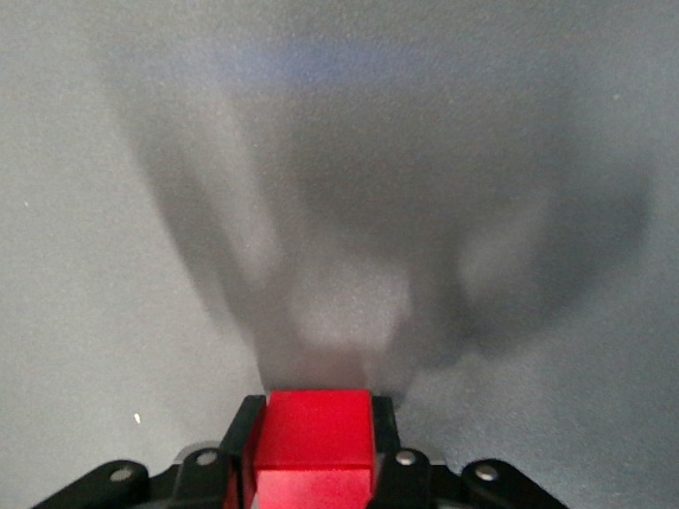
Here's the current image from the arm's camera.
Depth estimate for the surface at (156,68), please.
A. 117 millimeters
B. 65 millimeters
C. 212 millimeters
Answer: A
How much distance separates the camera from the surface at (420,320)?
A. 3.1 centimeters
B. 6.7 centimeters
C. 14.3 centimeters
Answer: C
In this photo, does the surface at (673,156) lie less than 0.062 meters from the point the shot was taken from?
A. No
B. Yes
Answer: A
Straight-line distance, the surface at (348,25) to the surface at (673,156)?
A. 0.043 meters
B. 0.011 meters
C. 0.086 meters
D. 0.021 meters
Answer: C
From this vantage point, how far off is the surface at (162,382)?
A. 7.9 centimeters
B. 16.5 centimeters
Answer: B
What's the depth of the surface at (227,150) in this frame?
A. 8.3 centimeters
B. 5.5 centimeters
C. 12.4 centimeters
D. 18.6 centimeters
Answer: C
